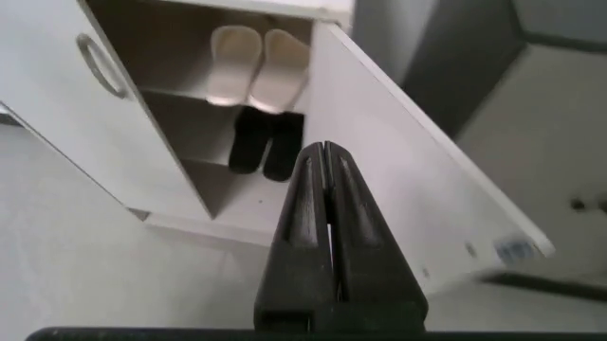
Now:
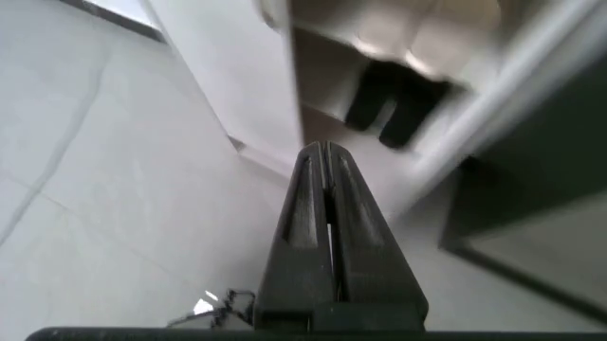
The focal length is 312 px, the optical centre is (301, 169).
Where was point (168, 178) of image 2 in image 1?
[68, 267]
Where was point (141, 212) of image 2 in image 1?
[38, 315]
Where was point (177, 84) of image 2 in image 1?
[69, 167]
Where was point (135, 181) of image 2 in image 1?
[26, 281]
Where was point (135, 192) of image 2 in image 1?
[27, 294]
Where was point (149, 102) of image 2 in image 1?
[37, 192]
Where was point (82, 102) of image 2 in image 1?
out of view
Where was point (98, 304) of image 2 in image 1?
out of view
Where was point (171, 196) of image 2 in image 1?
[74, 286]
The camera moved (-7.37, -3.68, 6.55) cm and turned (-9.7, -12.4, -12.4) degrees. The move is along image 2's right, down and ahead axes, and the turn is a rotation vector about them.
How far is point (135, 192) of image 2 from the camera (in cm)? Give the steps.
Same point in image 1: (27, 294)
Lens distortion: small
Without the rotation = (27, 294) rotated by (9.7, 12.4, 12.4) degrees = (124, 180)
Shift in y = 180 - 192 = -12 px
Pixels from centre = 180 - 169 = 11 px
Depth = (focal length × move down - pixels from centre × move ahead) / shift = (312 × (-3.68) - 11 × 6.55) / (-12) = (-1148.16 - 72.05) / (-12) = -1220.21 / (-12) = 101.7 cm
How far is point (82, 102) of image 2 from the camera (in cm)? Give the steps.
Same point in image 1: out of view, so can't triangulate
Depth ≈ 117.0 cm
